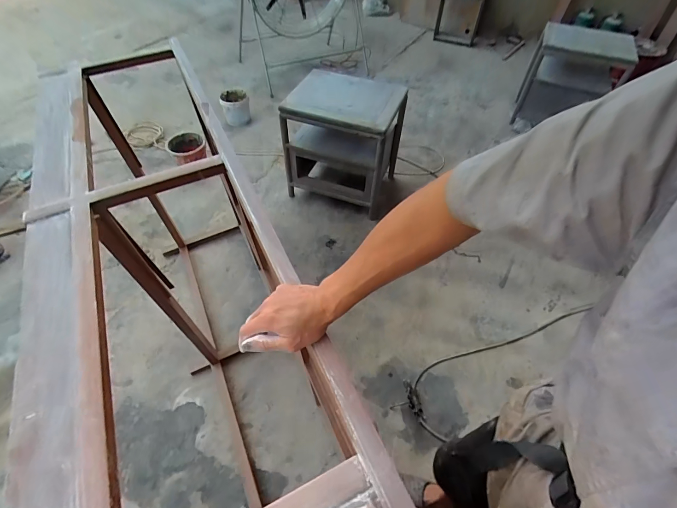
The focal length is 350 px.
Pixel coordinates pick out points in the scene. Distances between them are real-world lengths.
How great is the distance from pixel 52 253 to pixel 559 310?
169.7cm

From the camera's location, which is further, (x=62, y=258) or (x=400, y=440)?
(x=400, y=440)

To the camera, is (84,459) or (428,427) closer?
(84,459)

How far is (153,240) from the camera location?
1702 mm

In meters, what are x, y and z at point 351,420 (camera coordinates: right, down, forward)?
(0.015, 0.201, 0.421)

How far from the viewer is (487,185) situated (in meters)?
0.317

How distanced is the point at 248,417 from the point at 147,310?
64.1cm

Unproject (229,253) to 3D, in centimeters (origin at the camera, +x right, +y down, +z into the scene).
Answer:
(-51.7, -0.3, 164.8)

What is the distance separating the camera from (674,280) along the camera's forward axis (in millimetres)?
192

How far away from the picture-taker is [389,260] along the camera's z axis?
1.329 feet

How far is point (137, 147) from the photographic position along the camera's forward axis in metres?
2.136

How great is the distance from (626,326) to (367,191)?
1563 mm

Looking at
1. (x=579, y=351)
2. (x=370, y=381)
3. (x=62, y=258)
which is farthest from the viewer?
(x=370, y=381)

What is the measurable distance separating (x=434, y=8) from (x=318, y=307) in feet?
8.810

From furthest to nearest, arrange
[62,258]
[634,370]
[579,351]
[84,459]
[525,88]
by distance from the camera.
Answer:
[525,88]
[62,258]
[84,459]
[579,351]
[634,370]

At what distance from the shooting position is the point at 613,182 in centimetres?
23.1

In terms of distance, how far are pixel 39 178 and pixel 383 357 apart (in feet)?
3.826

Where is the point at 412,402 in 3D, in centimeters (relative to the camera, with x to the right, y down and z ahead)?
(25.3, 50.6, 118.8)

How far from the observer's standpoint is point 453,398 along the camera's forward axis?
1284mm

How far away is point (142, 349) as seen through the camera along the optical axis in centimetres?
137.8

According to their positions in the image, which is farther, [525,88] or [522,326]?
[525,88]

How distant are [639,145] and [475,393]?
1274mm

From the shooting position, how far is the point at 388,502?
0.370 m
